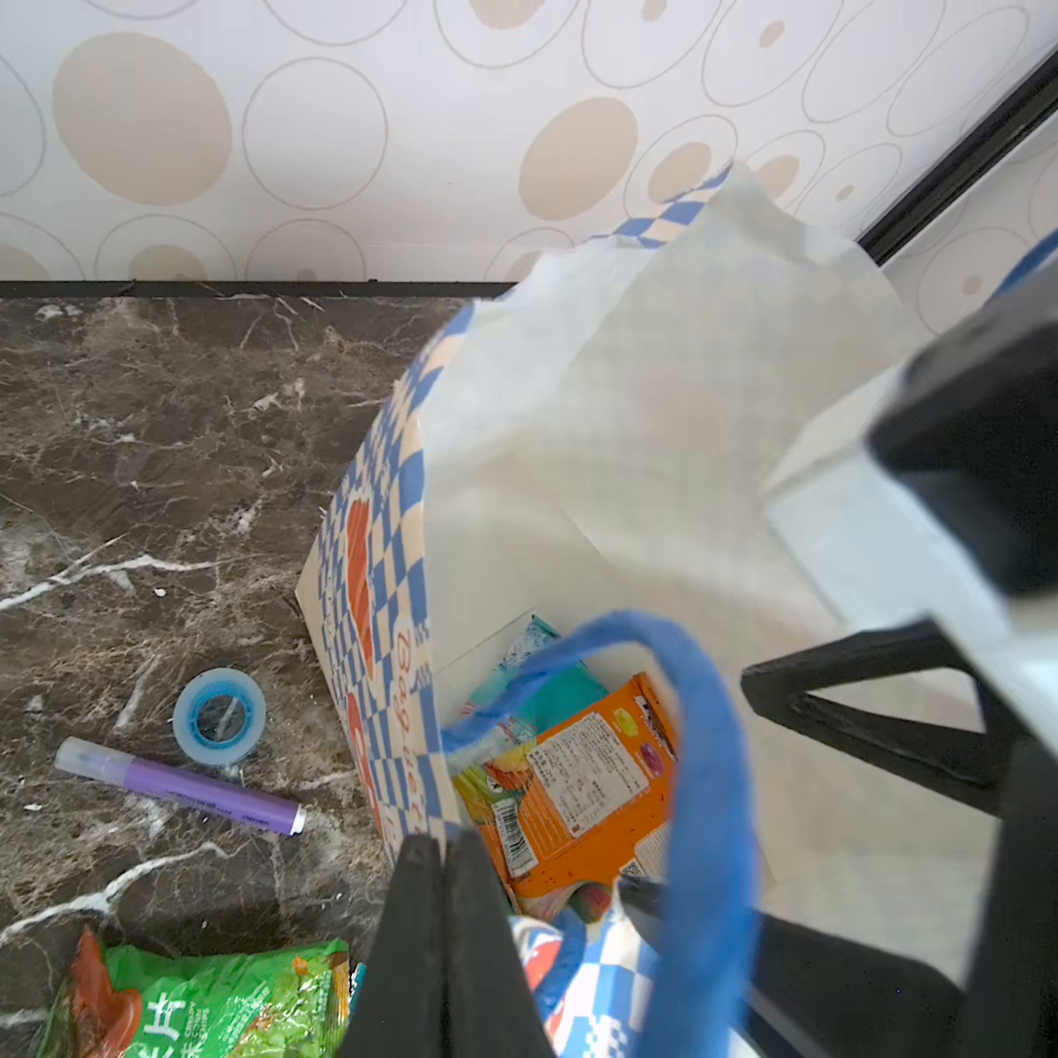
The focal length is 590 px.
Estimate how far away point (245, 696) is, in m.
0.338
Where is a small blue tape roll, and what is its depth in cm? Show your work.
Pixel: (214, 685)
Endpoints: (173, 717), (264, 717)
Size in the image = 264 − 173 = 91 px
True size ≈ 4.9 cm
Distance = focal length × true size ÷ size in the image = 590 × 4.9 ÷ 91 = 31.8 cm
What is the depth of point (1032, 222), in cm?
57.8
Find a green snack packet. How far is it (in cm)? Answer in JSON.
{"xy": [138, 1004], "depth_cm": 26.2}
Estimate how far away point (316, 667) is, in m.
0.373
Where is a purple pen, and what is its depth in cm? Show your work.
Pixel: (85, 758)
Endpoints: (58, 751), (304, 822)
Size in the image = √((304 − 58)² + (822 − 751)²) = 256 px
True size ≈ 13.4 cm
Distance = focal length × true size ÷ size in the image = 590 × 13.4 ÷ 256 = 30.9 cm
